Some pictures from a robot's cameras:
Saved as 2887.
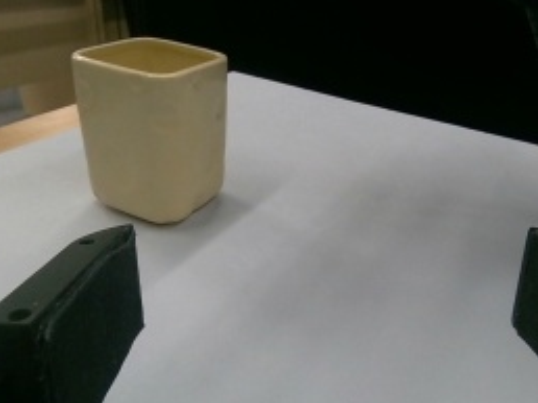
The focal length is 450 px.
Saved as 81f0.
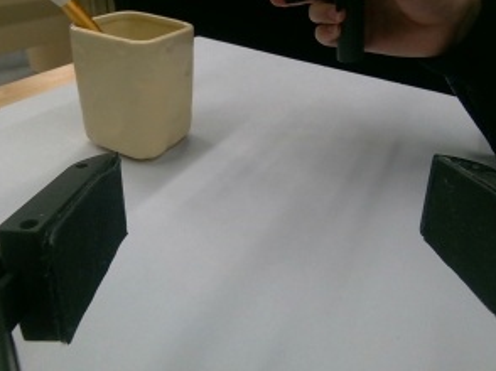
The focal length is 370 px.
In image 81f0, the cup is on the left.
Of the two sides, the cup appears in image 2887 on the left.
